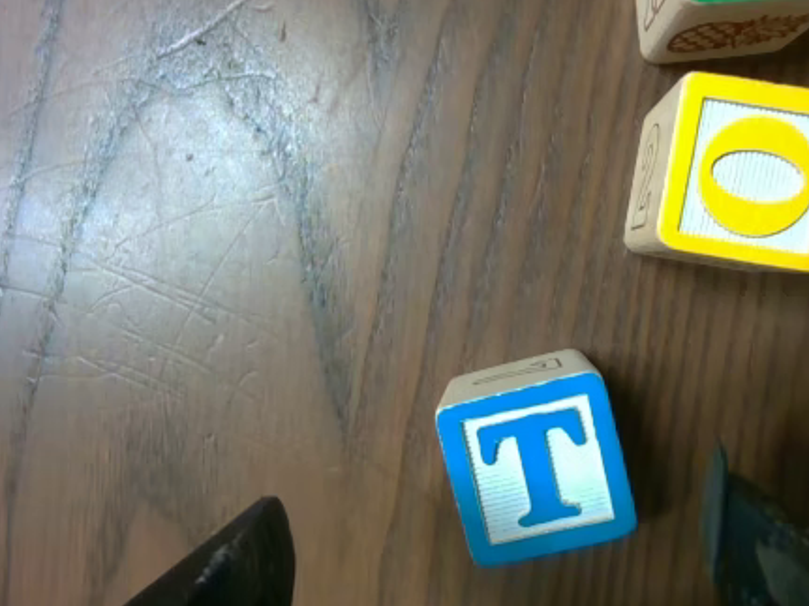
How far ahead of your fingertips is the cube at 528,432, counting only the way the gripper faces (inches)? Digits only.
0.6
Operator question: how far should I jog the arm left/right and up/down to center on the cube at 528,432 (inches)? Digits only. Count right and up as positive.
(+0.3, +0.4)
